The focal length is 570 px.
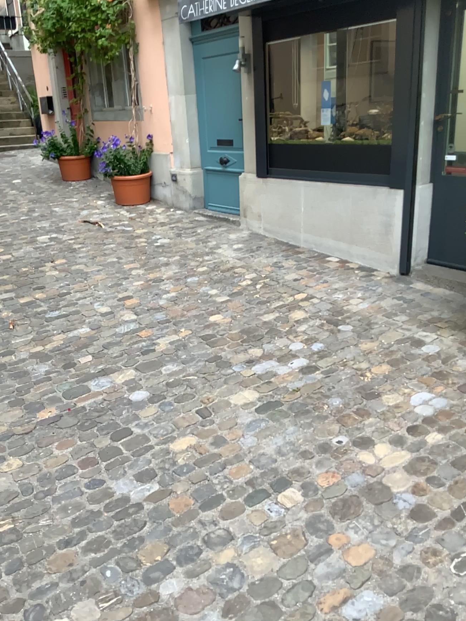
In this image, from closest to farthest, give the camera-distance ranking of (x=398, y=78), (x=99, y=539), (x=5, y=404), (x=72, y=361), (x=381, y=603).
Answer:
(x=381, y=603)
(x=99, y=539)
(x=5, y=404)
(x=72, y=361)
(x=398, y=78)

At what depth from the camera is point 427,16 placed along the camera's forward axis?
3877mm

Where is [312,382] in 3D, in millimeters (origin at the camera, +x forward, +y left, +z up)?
(3013, -416, -380)

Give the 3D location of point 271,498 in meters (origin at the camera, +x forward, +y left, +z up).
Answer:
(2.22, -0.15, -0.73)

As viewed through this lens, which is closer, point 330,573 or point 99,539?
point 330,573

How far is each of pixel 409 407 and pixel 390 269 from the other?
6.19 ft

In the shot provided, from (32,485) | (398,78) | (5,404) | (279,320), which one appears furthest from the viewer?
(398,78)

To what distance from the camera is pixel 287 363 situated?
3206 mm

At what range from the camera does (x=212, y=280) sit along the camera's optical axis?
4507 millimetres

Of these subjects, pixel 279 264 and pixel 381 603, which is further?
pixel 279 264

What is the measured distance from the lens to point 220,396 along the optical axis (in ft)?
9.61

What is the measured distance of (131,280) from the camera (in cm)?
455

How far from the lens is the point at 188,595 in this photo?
5.95ft

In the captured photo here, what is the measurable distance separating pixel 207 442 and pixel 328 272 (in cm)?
239

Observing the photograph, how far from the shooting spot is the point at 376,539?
2.01m

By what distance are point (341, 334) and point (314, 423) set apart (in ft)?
3.15

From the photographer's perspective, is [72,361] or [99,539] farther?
[72,361]

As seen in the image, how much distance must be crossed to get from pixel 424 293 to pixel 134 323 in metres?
2.06

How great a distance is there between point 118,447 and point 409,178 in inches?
114

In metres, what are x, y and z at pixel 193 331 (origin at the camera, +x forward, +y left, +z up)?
(3.64, 0.25, -0.14)

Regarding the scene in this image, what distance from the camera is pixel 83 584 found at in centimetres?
187

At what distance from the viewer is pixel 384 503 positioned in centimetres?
217

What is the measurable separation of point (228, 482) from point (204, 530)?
0.28 m
